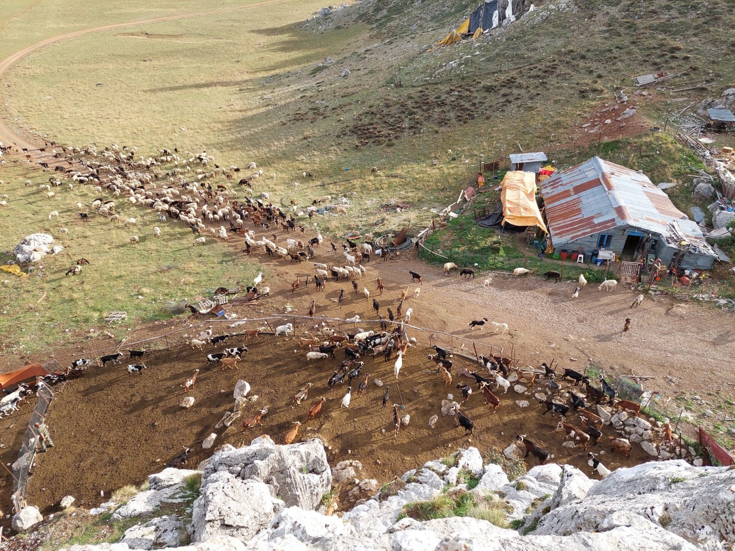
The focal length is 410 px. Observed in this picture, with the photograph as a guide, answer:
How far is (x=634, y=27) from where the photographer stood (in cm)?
5122

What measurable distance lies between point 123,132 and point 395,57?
41.6m

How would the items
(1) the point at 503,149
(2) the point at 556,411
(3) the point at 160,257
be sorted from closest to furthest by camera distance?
(2) the point at 556,411
(3) the point at 160,257
(1) the point at 503,149

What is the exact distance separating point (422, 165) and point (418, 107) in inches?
526

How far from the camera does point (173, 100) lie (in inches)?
2628

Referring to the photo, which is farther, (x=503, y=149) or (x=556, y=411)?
(x=503, y=149)

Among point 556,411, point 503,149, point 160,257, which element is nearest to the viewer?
point 556,411

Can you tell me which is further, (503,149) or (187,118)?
(187,118)

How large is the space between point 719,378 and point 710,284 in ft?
23.9

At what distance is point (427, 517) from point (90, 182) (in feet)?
149

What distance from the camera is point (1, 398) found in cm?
1892

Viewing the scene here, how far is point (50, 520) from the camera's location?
42.9ft

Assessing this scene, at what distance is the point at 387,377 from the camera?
18.9 meters

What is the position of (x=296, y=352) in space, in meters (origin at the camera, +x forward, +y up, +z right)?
(20.53, -3.83, -3.52)

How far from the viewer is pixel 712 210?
89.0 ft

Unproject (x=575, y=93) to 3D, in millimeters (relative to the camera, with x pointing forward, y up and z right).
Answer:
(44688, 19598, 22426)

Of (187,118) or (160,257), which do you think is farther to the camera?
(187,118)

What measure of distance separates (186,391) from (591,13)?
217ft

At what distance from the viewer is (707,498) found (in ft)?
24.6

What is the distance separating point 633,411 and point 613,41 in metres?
51.9

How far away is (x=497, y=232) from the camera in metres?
28.8

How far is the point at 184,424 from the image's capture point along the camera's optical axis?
17.2 metres

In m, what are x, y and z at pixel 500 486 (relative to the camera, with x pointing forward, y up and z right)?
(12.41, -6.32, 3.98)
